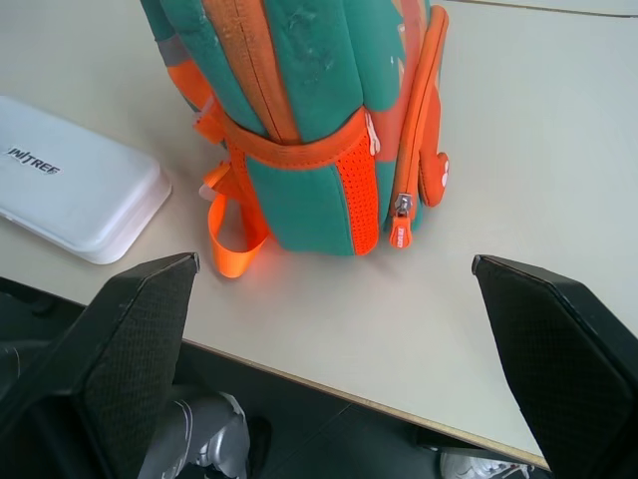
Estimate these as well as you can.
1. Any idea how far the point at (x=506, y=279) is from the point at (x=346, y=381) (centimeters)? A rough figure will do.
14 centimeters.
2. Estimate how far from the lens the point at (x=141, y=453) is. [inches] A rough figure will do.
3 inches.
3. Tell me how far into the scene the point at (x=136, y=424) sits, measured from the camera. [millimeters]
67 millimeters.
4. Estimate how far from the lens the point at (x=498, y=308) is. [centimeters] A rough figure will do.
9 centimeters.
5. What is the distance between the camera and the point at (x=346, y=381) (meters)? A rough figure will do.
0.21 meters.
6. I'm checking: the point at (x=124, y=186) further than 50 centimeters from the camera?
No.
